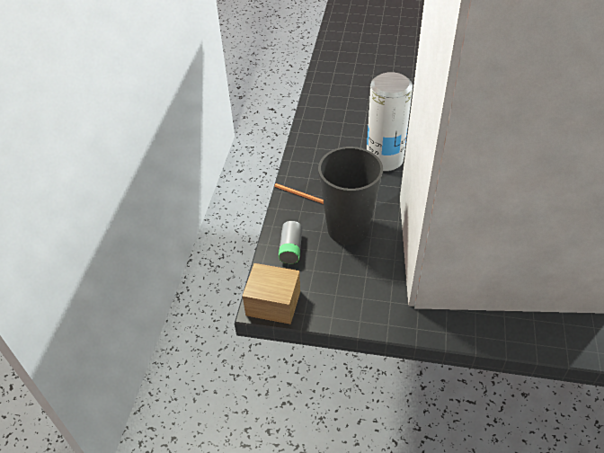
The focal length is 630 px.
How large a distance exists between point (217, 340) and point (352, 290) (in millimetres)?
758

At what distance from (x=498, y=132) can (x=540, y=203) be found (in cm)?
10.2

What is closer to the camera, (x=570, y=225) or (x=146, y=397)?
(x=570, y=225)

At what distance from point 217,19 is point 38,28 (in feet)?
2.74

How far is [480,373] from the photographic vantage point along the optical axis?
1.36 metres

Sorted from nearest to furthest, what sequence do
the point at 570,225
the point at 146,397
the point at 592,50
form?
the point at 592,50, the point at 570,225, the point at 146,397

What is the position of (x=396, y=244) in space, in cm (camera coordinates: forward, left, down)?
(79.7, -12.0, 2.2)

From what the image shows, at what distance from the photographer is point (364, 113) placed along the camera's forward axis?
0.98 metres

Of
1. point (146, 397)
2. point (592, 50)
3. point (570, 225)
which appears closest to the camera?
point (592, 50)

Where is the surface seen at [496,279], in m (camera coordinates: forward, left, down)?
(0.684, -0.211, 0.058)

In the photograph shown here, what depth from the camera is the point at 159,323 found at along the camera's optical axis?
4.727ft

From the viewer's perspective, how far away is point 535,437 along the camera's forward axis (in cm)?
126.7

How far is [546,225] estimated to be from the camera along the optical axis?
0.62 metres

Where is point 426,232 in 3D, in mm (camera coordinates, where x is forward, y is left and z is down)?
(637, -126, 6)

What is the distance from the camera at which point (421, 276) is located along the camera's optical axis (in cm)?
68.5

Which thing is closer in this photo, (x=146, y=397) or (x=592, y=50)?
(x=592, y=50)

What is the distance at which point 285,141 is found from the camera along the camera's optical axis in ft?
6.24

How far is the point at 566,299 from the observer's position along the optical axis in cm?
70.4

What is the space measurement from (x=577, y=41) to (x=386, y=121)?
36.3 centimetres

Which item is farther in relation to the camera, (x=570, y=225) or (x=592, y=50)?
(x=570, y=225)

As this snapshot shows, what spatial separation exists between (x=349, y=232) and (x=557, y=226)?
249 mm

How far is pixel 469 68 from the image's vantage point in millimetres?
488

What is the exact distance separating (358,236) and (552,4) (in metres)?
0.40
